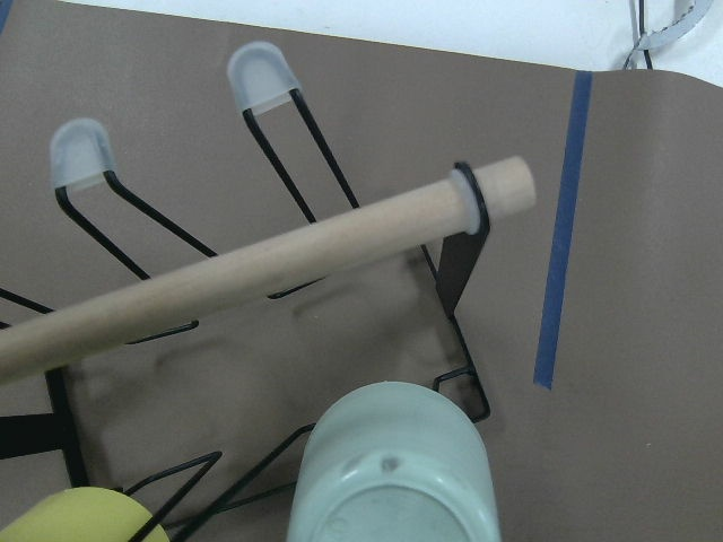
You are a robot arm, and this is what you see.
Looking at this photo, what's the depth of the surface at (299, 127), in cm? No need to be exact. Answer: around 34 cm
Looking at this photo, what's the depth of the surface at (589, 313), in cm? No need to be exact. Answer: around 30 cm
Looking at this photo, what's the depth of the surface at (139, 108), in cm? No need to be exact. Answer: around 35 cm
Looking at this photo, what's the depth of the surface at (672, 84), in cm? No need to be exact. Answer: around 32 cm
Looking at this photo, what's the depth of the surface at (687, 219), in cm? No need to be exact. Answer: around 30 cm
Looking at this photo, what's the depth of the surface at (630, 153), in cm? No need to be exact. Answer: around 31 cm
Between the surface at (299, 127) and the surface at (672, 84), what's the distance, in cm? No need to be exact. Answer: around 23 cm
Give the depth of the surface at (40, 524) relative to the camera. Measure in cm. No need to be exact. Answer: around 20 cm
